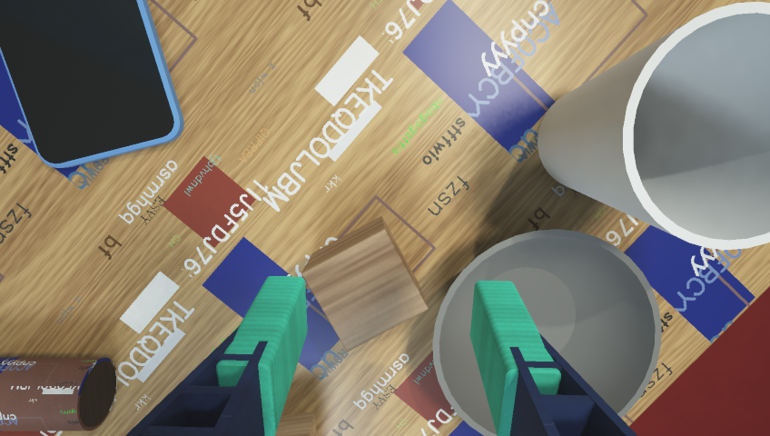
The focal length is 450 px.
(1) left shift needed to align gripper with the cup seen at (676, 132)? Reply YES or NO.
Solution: NO
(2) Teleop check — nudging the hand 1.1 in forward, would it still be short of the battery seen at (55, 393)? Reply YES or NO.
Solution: YES
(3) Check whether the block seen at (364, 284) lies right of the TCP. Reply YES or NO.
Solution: NO
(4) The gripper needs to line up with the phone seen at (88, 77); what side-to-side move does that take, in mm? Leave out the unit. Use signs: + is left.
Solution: 138
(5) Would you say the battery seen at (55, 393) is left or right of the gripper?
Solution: left
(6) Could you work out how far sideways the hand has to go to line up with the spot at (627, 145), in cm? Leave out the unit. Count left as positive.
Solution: -6.9
